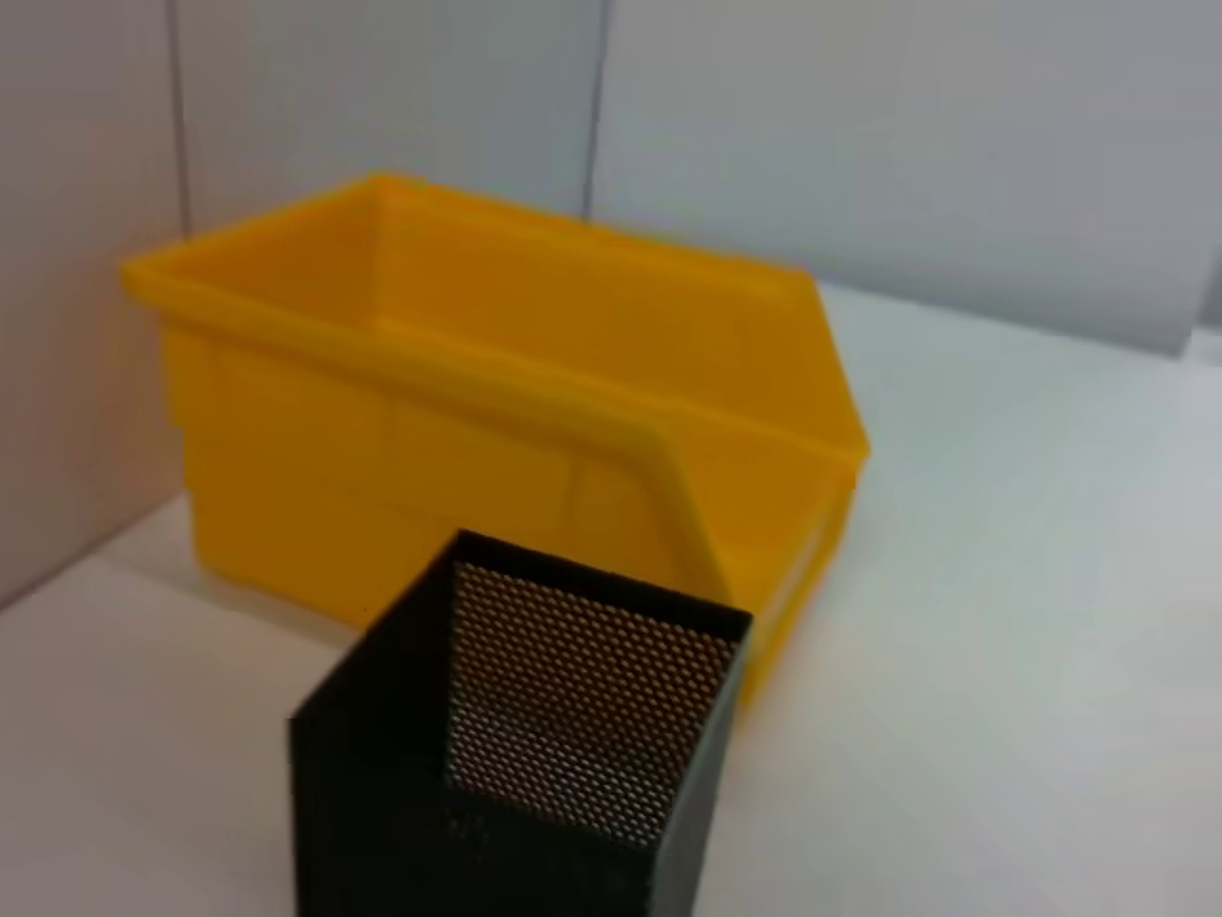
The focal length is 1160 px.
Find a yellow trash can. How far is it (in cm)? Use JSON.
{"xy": [409, 362], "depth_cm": 32.7}
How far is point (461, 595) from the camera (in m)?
0.275
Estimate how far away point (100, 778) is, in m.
0.336
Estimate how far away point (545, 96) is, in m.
0.692
